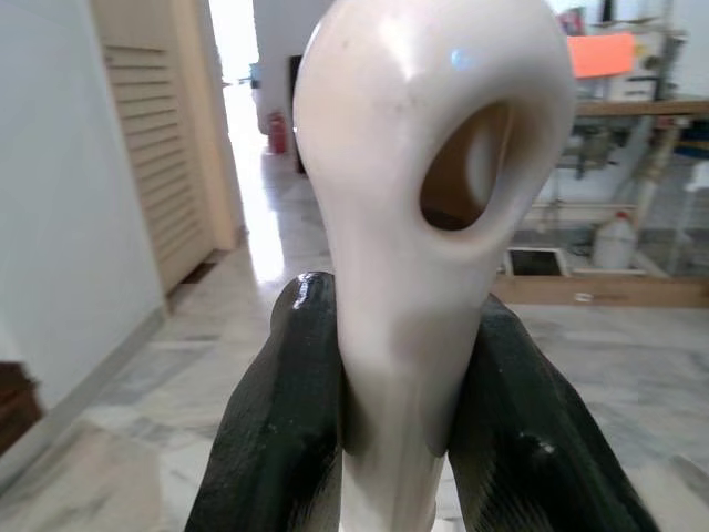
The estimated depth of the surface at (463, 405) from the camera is 6.9 cm.
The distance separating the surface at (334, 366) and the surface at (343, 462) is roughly 2.8 cm.
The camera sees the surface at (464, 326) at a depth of 6.1 cm.
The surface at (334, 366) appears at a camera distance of 6.3 cm.
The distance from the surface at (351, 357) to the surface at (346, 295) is 1.0 cm.
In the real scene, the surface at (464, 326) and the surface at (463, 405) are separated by 1.5 cm, point to point.
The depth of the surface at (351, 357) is 6.6 cm.
